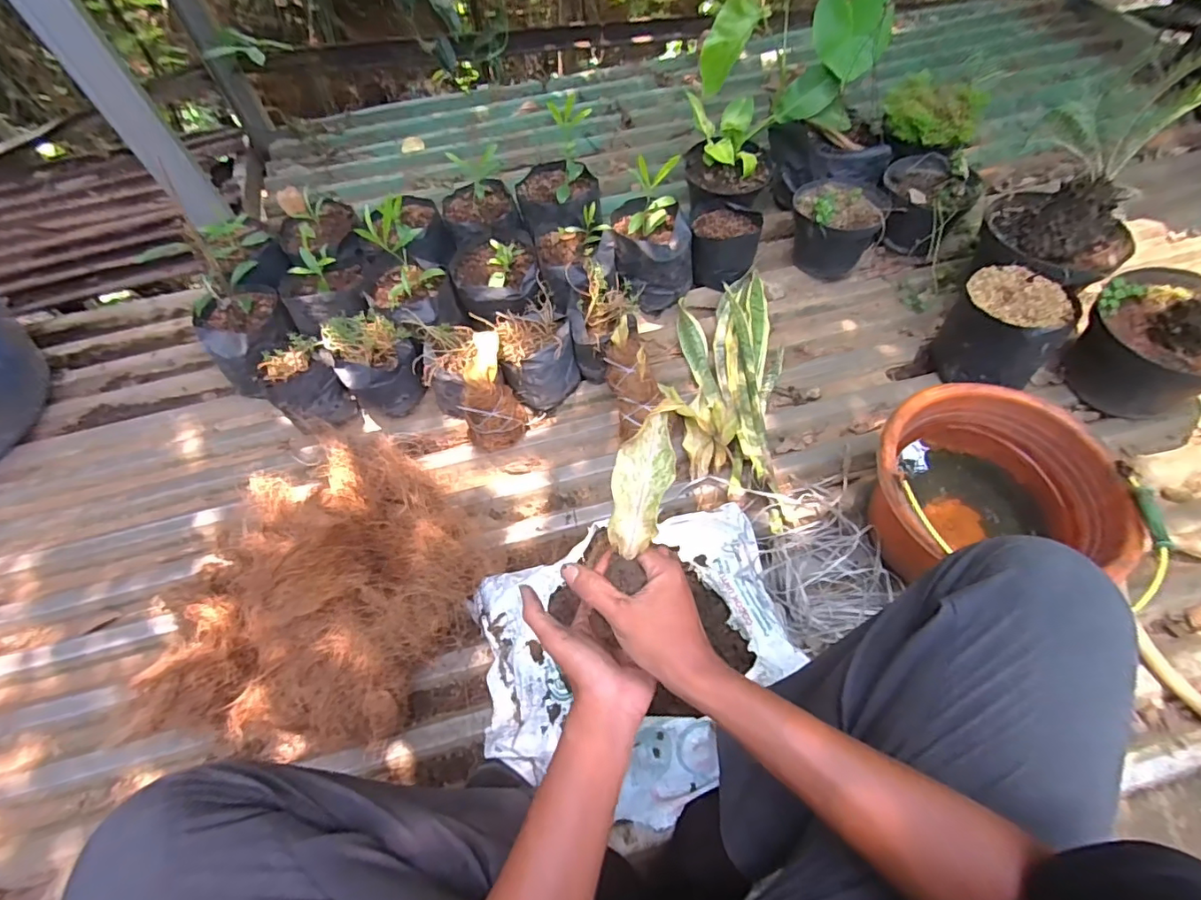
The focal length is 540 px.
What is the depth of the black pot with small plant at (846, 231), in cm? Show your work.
Edges: (831, 180), (831, 282)
Physical span ≈ 20.4 cm
Span in pixels = 282 - 180 = 102 px
Depth = focal length · physical span / span in pixels = 540 · 20.4 / 102 = 108.0 cm
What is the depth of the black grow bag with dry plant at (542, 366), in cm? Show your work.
Edges: (537, 312), (537, 412)
Physical span ≈ 17.8 cm
Span in pixels = 412 - 312 = 100 px
Depth = focal length · physical span / span in pixels = 540 · 17.8 / 100 = 96.1 cm
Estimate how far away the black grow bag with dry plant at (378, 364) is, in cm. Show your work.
Edges: (372, 310), (372, 411)
Physical span ≈ 17.8 cm
Span in pixels = 411 - 310 = 101 px
Depth = focal length · physical span / span in pixels = 540 · 17.8 / 101 = 95.2 cm
